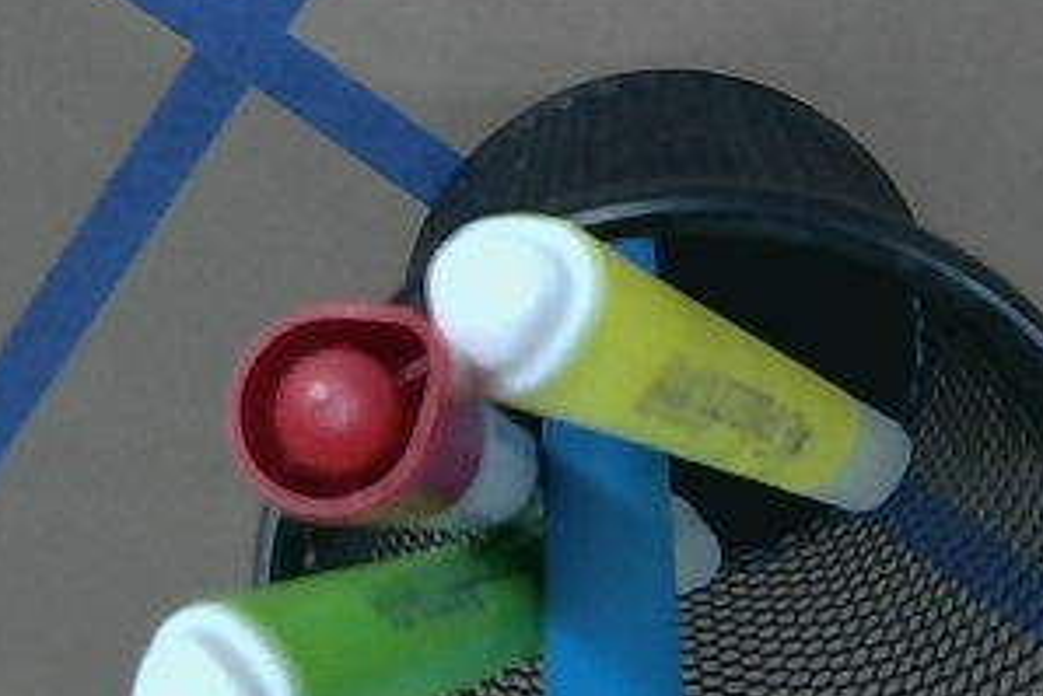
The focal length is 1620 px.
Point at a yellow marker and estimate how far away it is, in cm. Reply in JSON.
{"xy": [572, 334], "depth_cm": 12.1}
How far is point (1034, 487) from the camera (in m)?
0.194
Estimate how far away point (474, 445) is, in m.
0.135
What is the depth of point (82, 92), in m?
0.248
